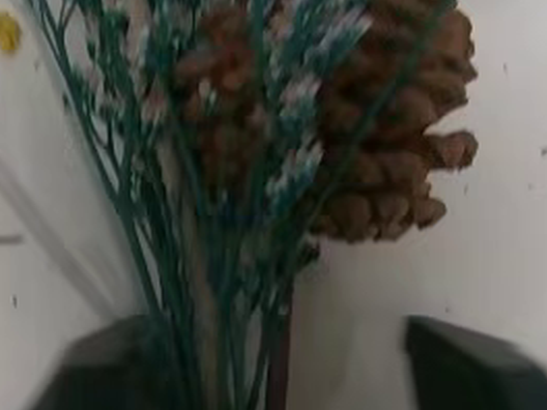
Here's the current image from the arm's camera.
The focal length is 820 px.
Roughly how far is point 1,131 from the pine cone at 351,96 in the actual scene? Measure in inches.
The distance is about 2 inches.

How far is the pine cone at 351,96 from where the picture was taken? Measure in inches.
It's roughly 4 inches from the lens.

What depth does the camera see point 212,179 at? Measure in inches.
Depth: 4 inches.

What's the camera depth reading for point 369,305? Measure in inches.
It's 4 inches away.

Between point 212,179 and point 369,305, how far is it? Measure in inches.
The distance is about 1 inch.

What's the camera depth reading for point 318,348? Measure in inches.
It's about 4 inches away.

